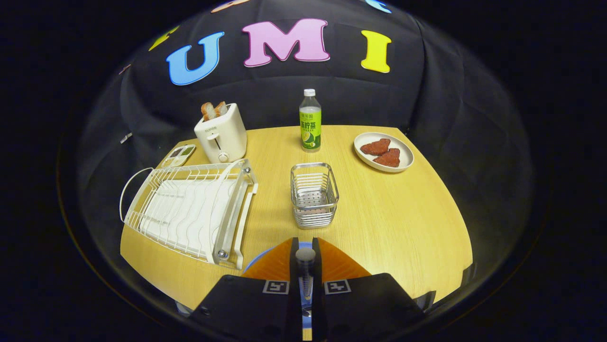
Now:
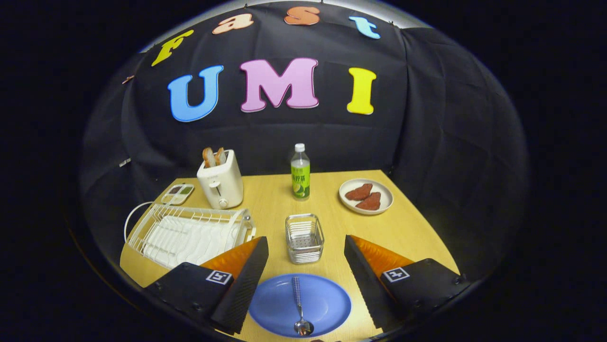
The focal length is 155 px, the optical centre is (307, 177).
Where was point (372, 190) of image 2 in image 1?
[390, 145]
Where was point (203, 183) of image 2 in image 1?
[201, 137]
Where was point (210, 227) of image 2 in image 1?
[206, 186]
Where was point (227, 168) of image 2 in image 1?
[227, 119]
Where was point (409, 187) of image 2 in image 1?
[425, 153]
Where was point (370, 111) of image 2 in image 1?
[386, 70]
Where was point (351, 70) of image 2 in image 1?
[363, 32]
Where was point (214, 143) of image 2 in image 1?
[215, 100]
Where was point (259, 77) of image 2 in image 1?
[263, 36]
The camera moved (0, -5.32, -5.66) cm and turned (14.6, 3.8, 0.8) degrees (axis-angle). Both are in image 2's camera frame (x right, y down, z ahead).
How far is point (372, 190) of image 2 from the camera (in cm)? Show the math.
In image 1: (390, 145)
Lens distortion: too large to triangulate
Depth ≈ 55.0 cm
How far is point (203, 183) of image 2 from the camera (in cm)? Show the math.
In image 1: (201, 137)
Lens distortion: too large to triangulate
Depth ≈ 39.8 cm
